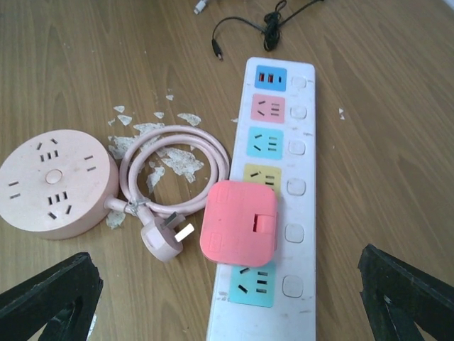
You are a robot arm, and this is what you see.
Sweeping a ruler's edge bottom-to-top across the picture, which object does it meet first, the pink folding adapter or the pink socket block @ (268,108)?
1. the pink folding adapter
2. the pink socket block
1
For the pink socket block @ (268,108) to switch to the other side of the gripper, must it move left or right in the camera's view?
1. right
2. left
2
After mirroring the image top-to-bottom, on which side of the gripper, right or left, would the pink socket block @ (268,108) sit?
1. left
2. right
2
